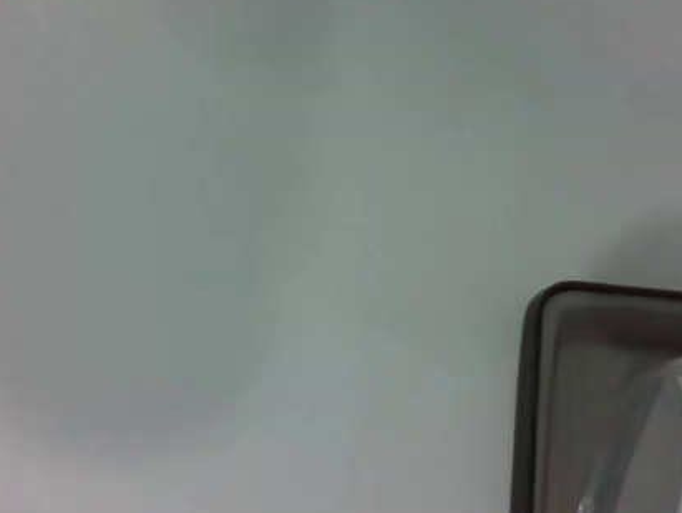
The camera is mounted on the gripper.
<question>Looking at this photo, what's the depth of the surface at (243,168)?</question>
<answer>approx. 0.239 m</answer>
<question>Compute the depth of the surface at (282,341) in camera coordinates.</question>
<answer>approx. 0.234 m</answer>
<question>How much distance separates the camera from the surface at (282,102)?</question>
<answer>approx. 0.242 m</answer>
